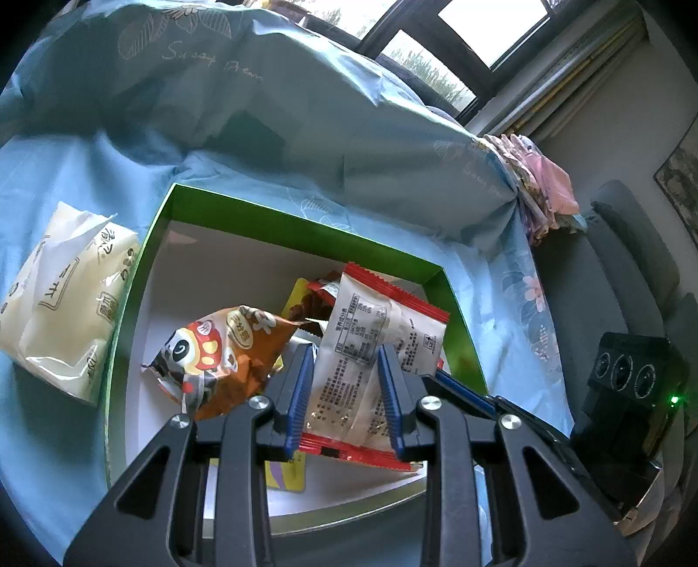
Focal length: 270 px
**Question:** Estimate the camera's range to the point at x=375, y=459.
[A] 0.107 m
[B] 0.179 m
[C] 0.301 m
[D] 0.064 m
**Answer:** [A]

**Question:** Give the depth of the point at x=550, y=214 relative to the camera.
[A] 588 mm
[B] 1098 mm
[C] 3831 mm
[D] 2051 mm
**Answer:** [A]

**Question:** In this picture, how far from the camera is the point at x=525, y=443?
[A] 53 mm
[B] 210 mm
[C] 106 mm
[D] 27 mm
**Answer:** [A]

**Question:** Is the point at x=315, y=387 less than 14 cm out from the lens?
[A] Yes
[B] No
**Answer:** [A]

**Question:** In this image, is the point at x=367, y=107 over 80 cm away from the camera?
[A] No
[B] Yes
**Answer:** [A]

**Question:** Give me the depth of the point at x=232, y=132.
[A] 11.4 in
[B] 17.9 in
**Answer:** [A]

